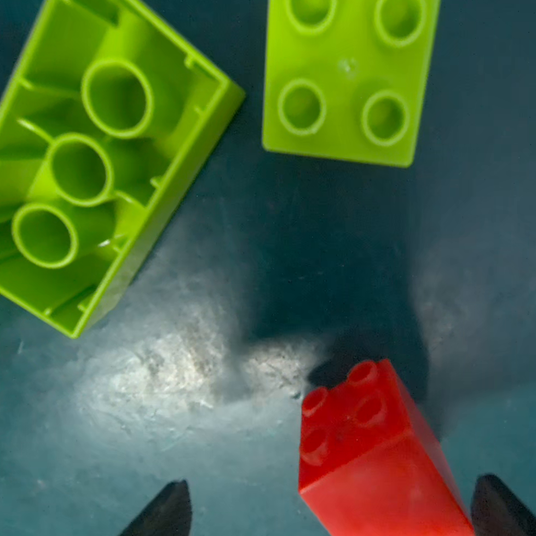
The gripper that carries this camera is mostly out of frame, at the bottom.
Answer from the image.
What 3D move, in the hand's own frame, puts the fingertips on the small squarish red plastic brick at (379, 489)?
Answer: 0.010m right, 0.010m up, 0.000m forward
